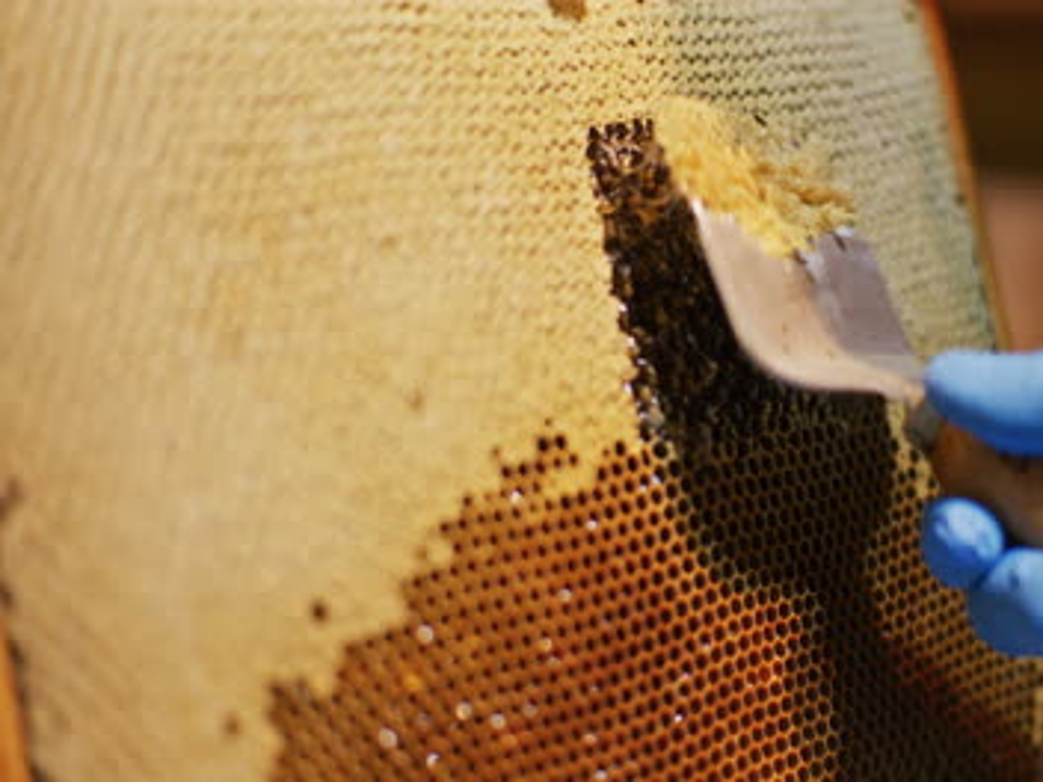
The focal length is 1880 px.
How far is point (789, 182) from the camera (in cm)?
44.0
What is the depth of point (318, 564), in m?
0.38
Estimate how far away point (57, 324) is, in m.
0.36
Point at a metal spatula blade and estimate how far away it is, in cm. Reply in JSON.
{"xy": [813, 312], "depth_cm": 42.1}
